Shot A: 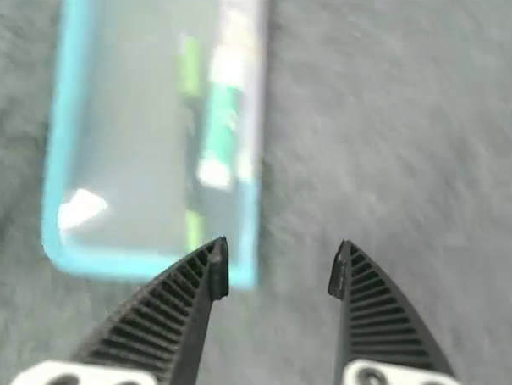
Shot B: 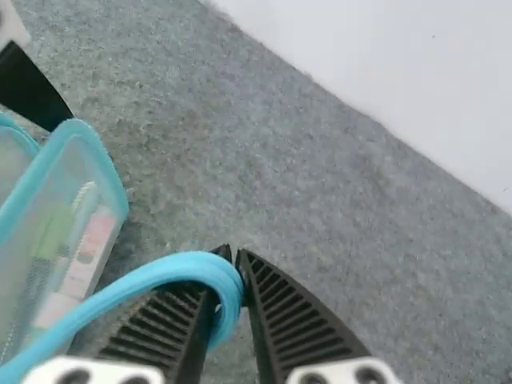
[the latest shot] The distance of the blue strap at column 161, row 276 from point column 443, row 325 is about 37 centimeters.
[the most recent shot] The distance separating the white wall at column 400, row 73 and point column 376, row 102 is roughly 5 centimeters.
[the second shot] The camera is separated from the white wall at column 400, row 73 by 45 centimeters.
